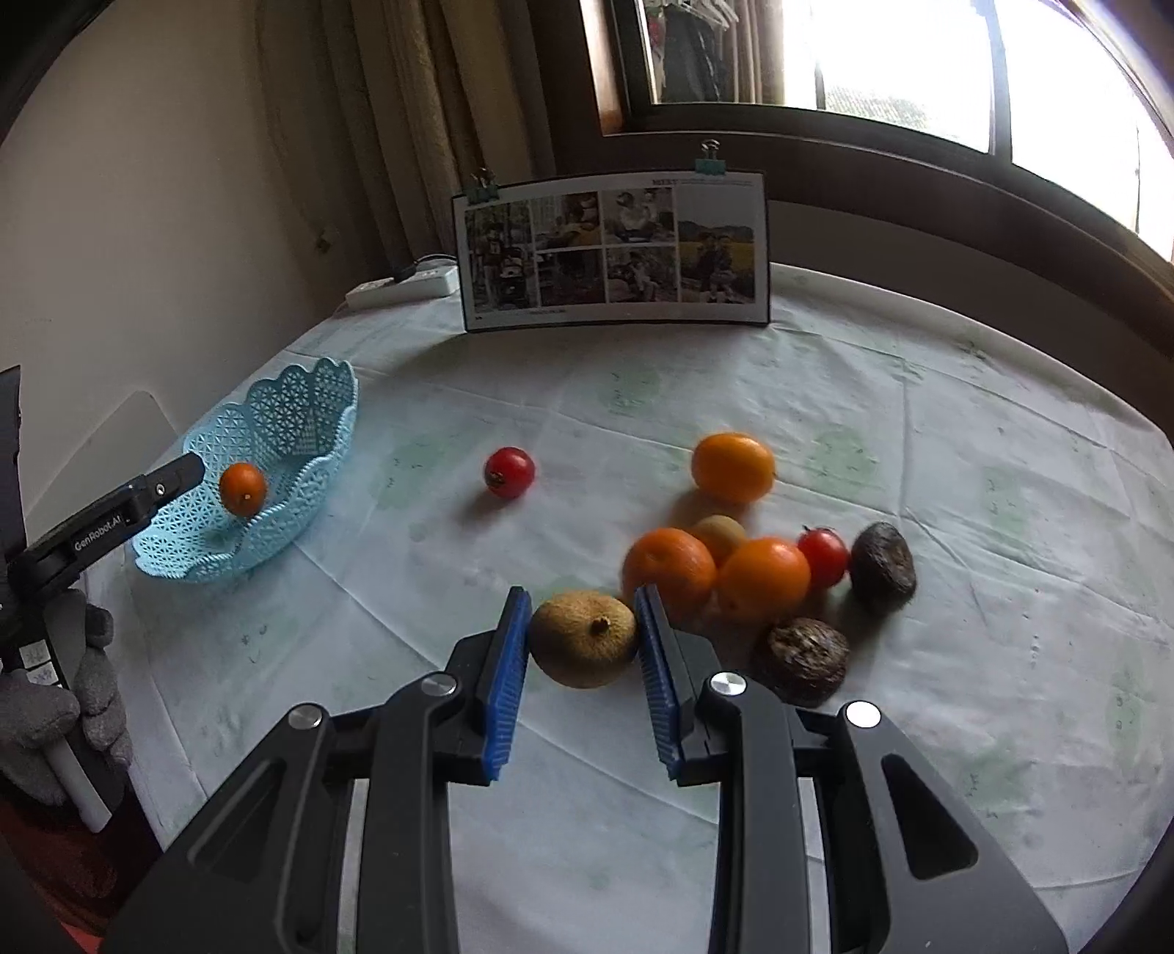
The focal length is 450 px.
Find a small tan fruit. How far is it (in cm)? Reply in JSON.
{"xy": [580, 634], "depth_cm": 10.0}
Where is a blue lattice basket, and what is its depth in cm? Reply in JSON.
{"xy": [291, 425], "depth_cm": 32.3}
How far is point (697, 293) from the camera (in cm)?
36.4
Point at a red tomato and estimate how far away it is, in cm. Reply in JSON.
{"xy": [507, 468], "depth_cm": 23.9}
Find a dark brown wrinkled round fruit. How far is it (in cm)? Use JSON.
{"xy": [800, 657], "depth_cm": 14.1}
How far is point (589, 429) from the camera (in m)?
0.29
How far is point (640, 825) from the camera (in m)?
0.13
